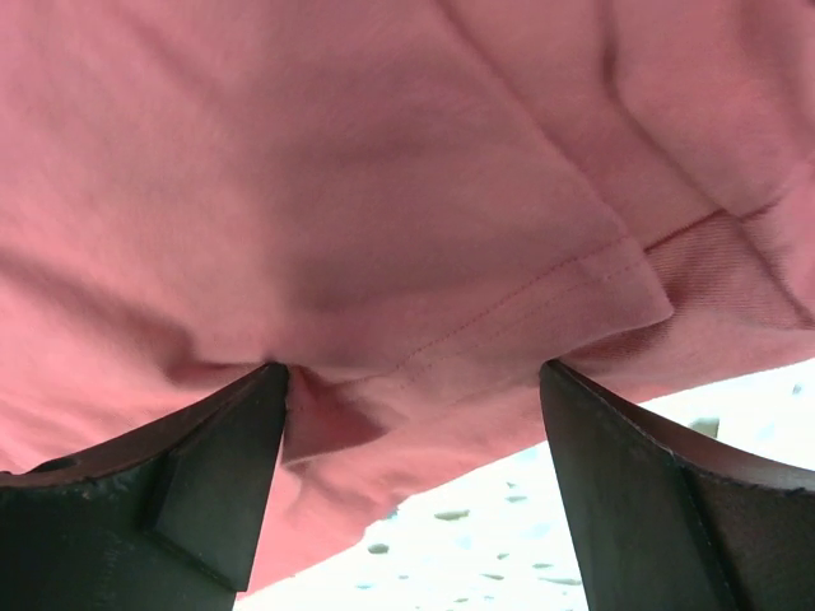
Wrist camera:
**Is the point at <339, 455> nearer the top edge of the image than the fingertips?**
no

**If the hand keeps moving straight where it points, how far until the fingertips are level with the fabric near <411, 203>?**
0.3in

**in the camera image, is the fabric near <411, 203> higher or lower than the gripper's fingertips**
higher

